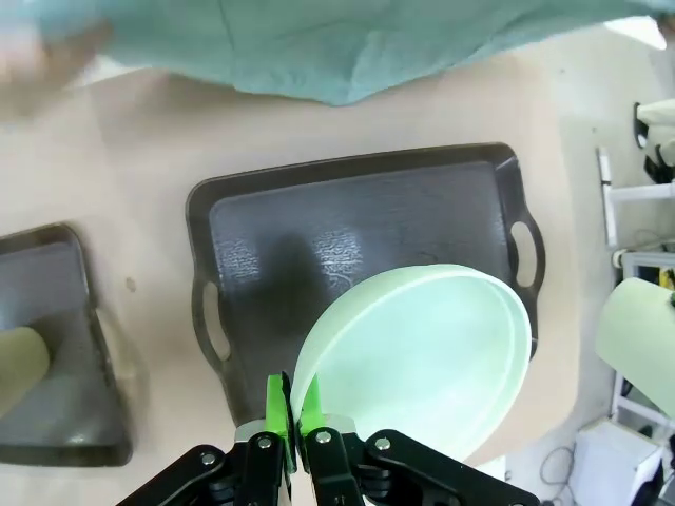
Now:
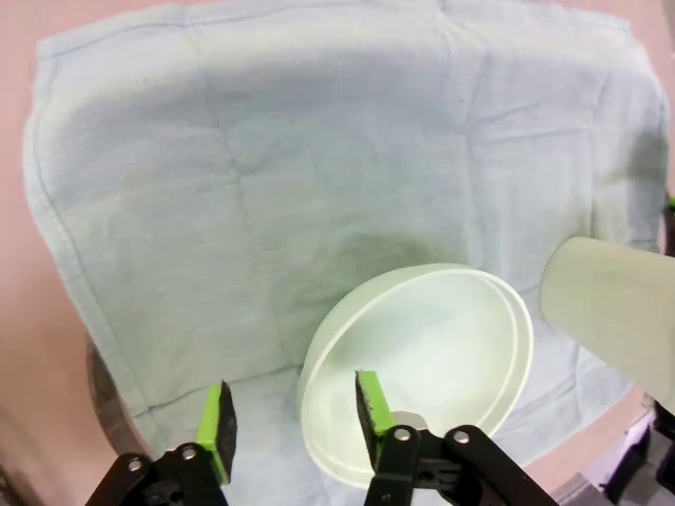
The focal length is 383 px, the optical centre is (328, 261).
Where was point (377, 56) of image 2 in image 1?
[318, 165]
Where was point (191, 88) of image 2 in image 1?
[244, 180]
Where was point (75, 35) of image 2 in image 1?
[191, 151]
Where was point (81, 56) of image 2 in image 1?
[195, 162]
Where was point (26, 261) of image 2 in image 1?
[162, 250]
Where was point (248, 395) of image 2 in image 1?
[263, 319]
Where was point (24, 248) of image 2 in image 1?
[162, 243]
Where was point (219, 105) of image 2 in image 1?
[255, 187]
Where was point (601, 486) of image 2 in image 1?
out of view
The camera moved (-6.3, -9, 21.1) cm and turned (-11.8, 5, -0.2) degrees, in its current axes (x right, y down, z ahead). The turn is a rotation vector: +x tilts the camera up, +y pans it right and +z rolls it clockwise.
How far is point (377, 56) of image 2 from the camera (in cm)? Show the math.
Same point in image 1: (318, 165)
Lens distortion: too large to triangulate
Depth by eye ≈ 14.5 cm
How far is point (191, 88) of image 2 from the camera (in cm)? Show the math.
Same point in image 1: (244, 180)
Lens distortion: too large to triangulate
Depth by eye ≈ 12.9 cm
